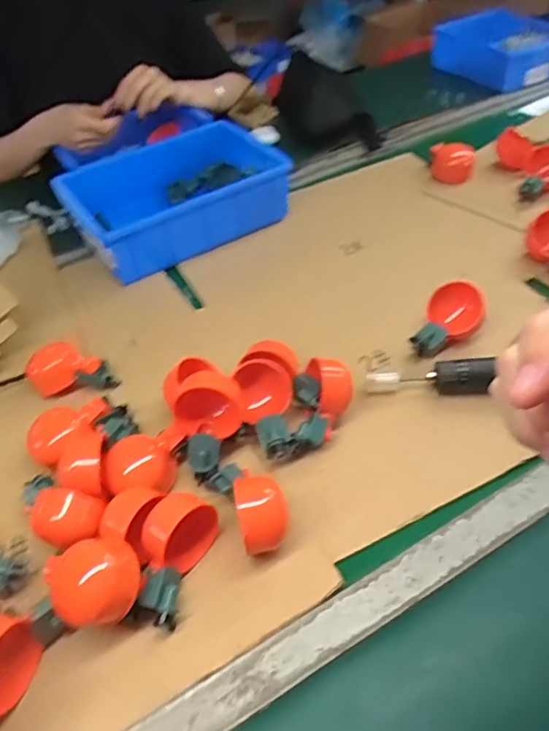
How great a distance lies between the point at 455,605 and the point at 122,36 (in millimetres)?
1093

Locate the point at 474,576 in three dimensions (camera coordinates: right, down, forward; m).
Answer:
(0.159, 0.168, 0.451)

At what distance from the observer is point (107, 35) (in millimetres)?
1050

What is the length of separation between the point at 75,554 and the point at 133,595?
5.5 centimetres

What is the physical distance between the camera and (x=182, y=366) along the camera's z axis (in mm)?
564

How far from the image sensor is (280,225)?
2.737ft

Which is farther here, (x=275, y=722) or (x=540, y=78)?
(x=540, y=78)

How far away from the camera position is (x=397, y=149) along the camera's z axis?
98.3 cm

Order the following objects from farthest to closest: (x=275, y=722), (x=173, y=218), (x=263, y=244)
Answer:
(x=263, y=244)
(x=173, y=218)
(x=275, y=722)

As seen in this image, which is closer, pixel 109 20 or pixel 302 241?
pixel 302 241

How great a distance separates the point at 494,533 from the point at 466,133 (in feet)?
3.070

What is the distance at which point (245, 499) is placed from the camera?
1.495 feet

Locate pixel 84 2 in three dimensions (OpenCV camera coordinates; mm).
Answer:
(-339, -648, 1013)

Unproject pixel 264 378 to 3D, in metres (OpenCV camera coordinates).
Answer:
(-0.010, 0.013, 0.563)

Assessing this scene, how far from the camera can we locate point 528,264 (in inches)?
29.23

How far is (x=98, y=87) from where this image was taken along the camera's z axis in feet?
3.607

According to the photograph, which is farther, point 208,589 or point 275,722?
point 208,589

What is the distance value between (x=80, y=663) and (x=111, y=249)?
49.5cm

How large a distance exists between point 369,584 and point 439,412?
198mm

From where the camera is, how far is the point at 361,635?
0.426m

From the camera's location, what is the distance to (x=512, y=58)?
1.111m

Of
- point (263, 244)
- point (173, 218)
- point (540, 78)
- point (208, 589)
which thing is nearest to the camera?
point (208, 589)

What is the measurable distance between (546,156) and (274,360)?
0.598m
